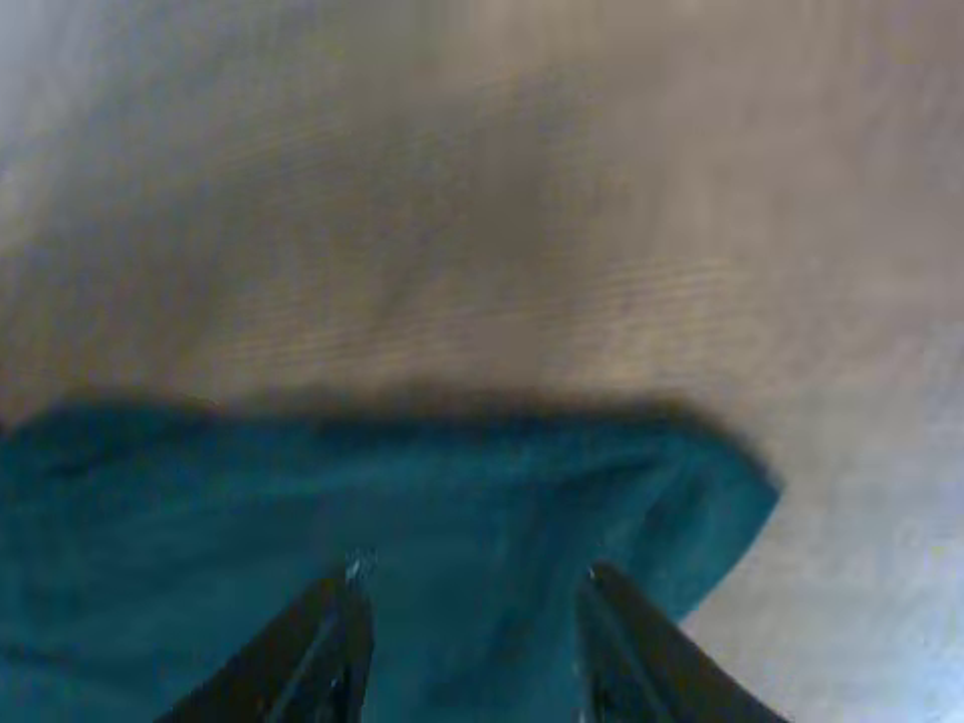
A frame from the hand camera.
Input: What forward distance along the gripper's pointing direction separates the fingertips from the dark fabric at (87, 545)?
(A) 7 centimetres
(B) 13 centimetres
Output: B
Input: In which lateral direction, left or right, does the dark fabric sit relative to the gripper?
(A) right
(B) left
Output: B
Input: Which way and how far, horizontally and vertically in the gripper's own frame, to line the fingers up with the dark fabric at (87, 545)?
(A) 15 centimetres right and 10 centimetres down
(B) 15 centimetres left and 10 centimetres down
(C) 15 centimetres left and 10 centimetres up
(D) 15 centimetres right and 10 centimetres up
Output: B
